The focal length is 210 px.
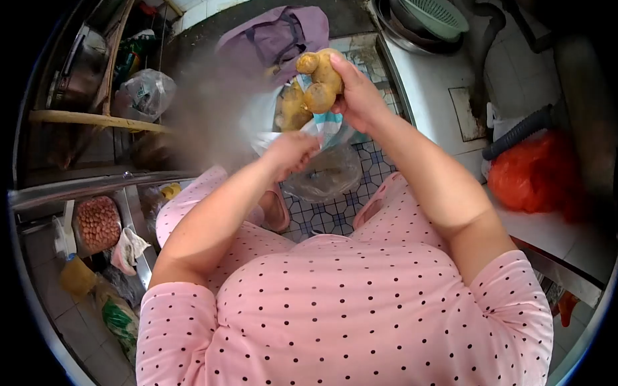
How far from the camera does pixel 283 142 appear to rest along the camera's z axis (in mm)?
335

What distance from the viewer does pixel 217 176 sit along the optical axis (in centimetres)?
45.6

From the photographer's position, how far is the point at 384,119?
247 millimetres

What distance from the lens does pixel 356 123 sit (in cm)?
28.5

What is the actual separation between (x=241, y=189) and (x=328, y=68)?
0.679 ft

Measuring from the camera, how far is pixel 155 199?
553 millimetres

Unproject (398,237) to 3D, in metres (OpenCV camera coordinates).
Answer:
(0.157, 0.079, 0.330)

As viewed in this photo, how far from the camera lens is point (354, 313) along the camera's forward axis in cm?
14.7

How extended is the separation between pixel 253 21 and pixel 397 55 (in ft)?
1.567

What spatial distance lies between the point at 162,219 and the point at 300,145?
0.287 meters

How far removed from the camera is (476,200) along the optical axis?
202 millimetres

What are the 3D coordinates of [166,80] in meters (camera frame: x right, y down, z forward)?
(-0.441, -0.341, 0.445)

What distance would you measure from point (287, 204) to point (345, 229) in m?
0.231

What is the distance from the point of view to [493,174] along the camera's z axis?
347 millimetres

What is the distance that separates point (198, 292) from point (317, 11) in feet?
2.051

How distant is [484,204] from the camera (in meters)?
0.195

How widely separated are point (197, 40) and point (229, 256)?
0.831 meters

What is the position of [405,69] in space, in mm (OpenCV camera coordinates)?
(321, -419, 545)
